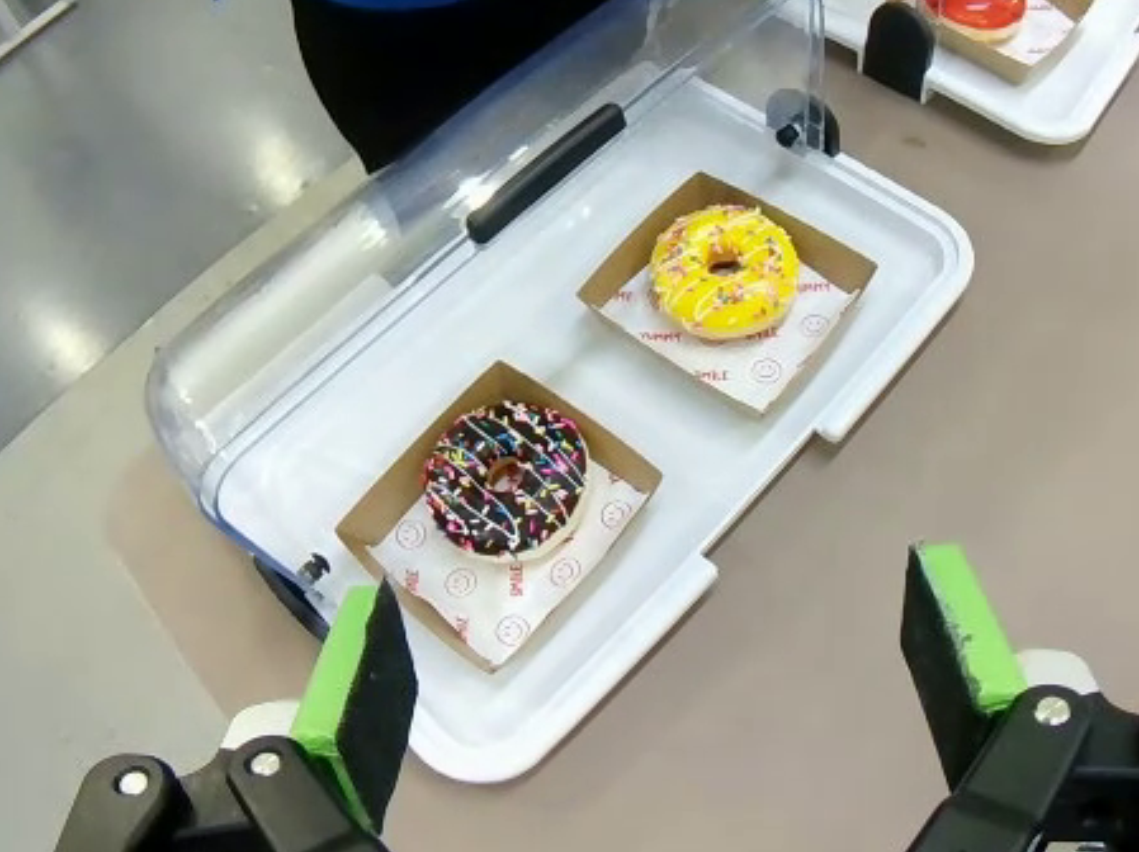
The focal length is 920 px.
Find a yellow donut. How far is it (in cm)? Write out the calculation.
Position in the image: (726, 264)
Edges: (653, 272), (797, 272)
Span in the image = 797 - 653 = 144 px
Real span: about 9.0 cm
Distance from the camera = focal length * real span / span in the image = 920 * 9.0 / 144 = 57.5 cm
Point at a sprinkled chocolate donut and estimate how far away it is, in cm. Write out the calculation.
Position in the image: (506, 475)
Edges: (426, 460), (579, 499)
Span in the image = sqrt((579 - 426)^2 + (499 - 460)^2) = 158 px
Real span: about 9.1 cm
Distance from the camera = focal length * real span / span in the image = 920 * 9.1 / 158 = 53.0 cm
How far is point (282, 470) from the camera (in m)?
0.55
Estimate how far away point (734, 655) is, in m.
0.47
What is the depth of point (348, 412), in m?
0.57
